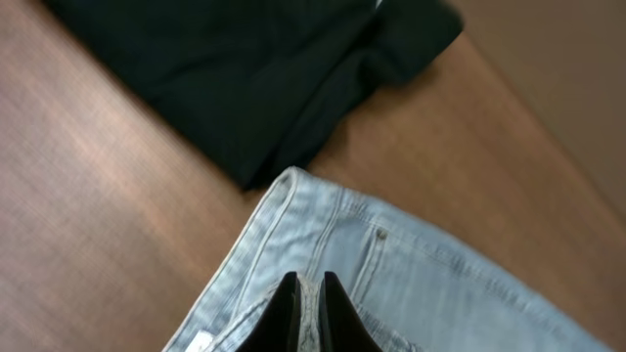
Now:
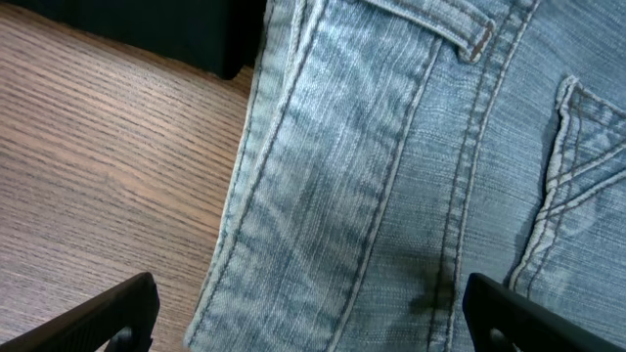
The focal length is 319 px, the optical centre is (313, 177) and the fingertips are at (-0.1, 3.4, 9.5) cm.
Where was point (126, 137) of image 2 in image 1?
[167, 192]
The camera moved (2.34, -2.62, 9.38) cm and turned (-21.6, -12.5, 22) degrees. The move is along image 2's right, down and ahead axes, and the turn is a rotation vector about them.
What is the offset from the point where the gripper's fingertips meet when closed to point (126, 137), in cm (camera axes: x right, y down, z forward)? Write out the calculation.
In image 1: (167, 192)
Lens distortion: small
Corrected for the turn = (167, 192) rotated by (21.6, 12.5, -22) degrees = (234, 114)
Shift in x = 234 - 126 = 108 px
Pixels from centre = 234 - 313 = -79 px
Depth = (focal length · move right - pixels from centre · move ahead) / shift = (319 · 2.34 - (-79) · 9.38) / 108 = (746.46 - (-741.02)) / 108 = 1487.48 / 108 = 13.8 cm
Right of the camera = (x - centre x) · depth / focal length = (126 - 313) · 13.8 / 319 = -8.1 cm
Down from the camera = (y - centre y) · depth / focal length = (137 - 177) · 13.8 / 319 = -1.7 cm
Offset = (right, down, depth) - fingertips = (-8.1, -1.7, 13.8) - (-0.1, 3.4, 9.5) = (-8.0, -5.1, 4.3) cm
Between the fingers? no
